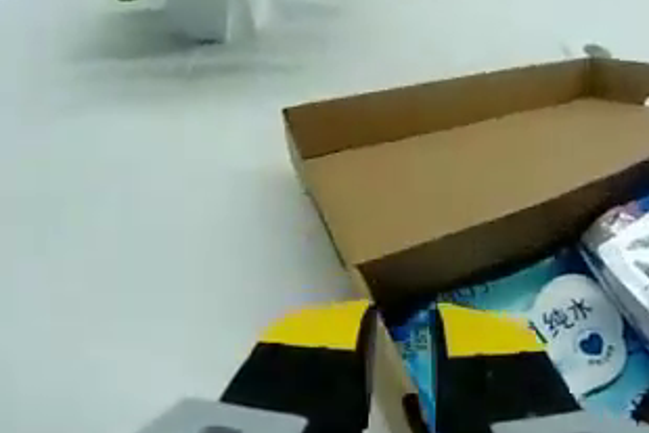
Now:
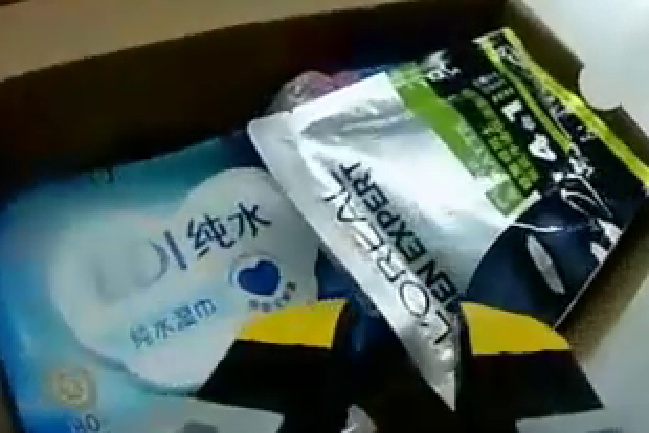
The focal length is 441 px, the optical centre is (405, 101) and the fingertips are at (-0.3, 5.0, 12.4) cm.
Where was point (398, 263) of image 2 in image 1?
out of view
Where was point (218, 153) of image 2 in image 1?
[553, 266]
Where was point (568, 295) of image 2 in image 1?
out of view
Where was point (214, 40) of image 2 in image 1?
[570, 195]
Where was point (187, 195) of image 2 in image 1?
[537, 296]
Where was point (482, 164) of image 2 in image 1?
out of view
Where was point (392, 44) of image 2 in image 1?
out of view
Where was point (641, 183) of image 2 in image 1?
out of view
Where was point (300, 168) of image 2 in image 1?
[627, 271]
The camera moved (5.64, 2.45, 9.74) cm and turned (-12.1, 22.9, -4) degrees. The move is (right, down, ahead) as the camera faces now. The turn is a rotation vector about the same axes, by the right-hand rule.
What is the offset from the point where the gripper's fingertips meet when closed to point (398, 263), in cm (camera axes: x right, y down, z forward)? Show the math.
Same point in image 1: out of view, so can't triangulate
Depth ≈ 13.0 cm
Right of the camera ≈ -0.2 cm
Down from the camera ≈ 5.0 cm
Offset = (right, down, depth) − fingertips = (-0.2, 5.0, 13.0) − (-0.3, 5.0, 12.4) = (0.1, 0.0, 0.6) cm
Is that point where the fingertips would close? maybe
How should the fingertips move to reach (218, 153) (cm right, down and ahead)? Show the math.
Same point in image 1: (553, 266)
Lens distortion: too large to triangulate
Depth ≈ 16.9 cm
Right of the camera ≈ -7.7 cm
Down from the camera ≈ 2.1 cm
Offset = (right, down, depth) − fingertips = (-7.7, 2.1, 16.9) − (-0.3, 5.0, 12.4) = (-7.4, -2.9, 4.5) cm
Is that point where the fingertips would close? no
